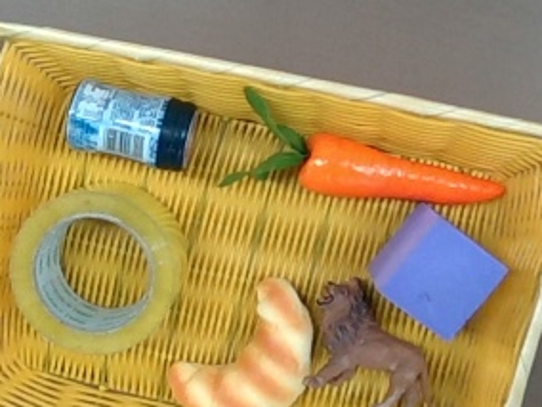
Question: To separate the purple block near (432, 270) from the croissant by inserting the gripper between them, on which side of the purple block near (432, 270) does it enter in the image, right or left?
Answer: left

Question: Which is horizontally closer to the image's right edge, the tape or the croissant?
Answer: the croissant

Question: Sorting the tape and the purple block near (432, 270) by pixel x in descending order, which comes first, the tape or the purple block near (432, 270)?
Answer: the purple block

